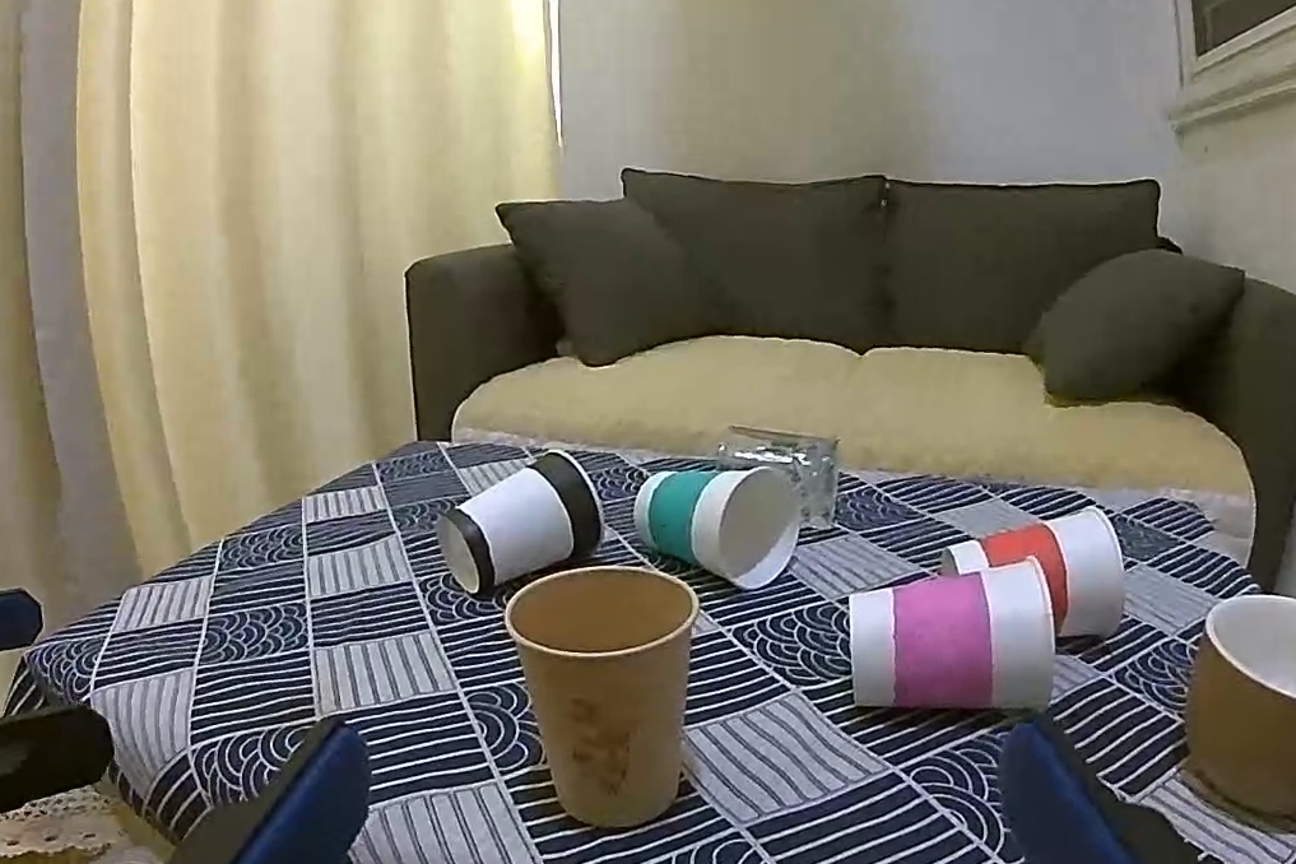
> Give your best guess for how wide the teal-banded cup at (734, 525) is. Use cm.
6.2 centimetres.
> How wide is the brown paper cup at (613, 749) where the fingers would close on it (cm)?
5.7 centimetres.
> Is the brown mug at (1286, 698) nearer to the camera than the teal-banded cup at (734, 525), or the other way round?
The brown mug.
